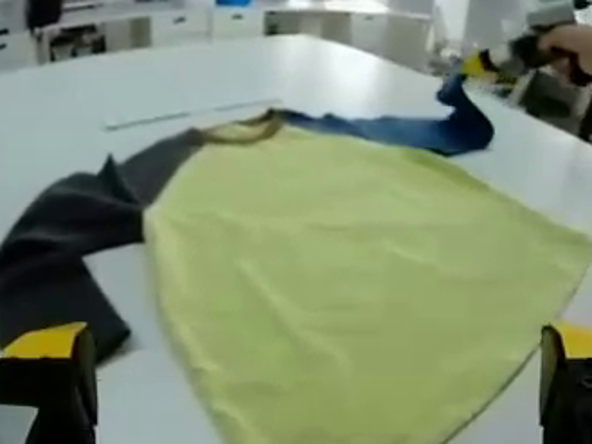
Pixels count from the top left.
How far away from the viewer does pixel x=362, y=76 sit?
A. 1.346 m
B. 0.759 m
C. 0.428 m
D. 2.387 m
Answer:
B
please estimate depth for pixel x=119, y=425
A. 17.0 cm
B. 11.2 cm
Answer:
A
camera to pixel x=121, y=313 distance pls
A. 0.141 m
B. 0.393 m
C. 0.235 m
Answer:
C
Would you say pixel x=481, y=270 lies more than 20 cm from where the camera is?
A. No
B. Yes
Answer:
B
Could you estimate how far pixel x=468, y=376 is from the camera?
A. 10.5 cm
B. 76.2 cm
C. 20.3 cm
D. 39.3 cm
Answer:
C
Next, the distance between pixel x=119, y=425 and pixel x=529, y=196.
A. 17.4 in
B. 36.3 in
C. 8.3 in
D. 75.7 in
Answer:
A
